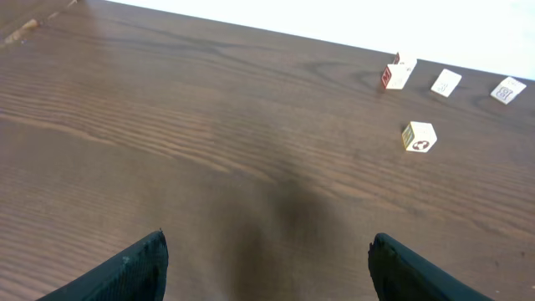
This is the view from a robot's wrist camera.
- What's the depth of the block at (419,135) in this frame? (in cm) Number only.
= 36.4
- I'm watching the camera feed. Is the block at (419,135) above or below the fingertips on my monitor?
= above
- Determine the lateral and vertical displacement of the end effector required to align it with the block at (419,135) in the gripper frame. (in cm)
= right 20.2 / down 6.9
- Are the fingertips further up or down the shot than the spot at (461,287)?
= up
